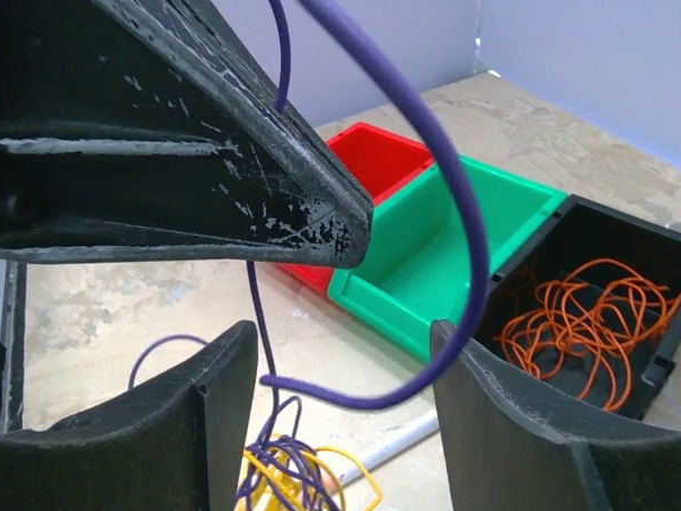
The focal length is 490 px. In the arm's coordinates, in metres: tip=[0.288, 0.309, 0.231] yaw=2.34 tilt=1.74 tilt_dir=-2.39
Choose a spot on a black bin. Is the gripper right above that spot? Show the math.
Black bin: pixel (589, 231)
Going straight down, the gripper lands at: (342, 328)
Offset right in the image ≈ 0.184 m
Offset up in the image ≈ 0.224 m
Image right, in the arm's axes = (cos(yaw), sin(yaw)) = (cos(2.34), sin(2.34)) = (-0.696, 0.718)
Image up, in the arm's axes = (-sin(yaw), cos(yaw)) = (-0.718, -0.696)
Move = offset right × image right + offset up × image up = 0.184 × (-0.696, 0.718) + 0.224 × (-0.718, -0.696) = (-0.289, -0.024) m
New position = tip + move = (0.288, 0.309) + (-0.289, -0.024) = (-0.001, 0.285) m
Length of the move = √((-0.289)² + (-0.024)²) = 0.290 m
Lined up (within 0.02 m)? 0.290 ≥ 0.02, so no
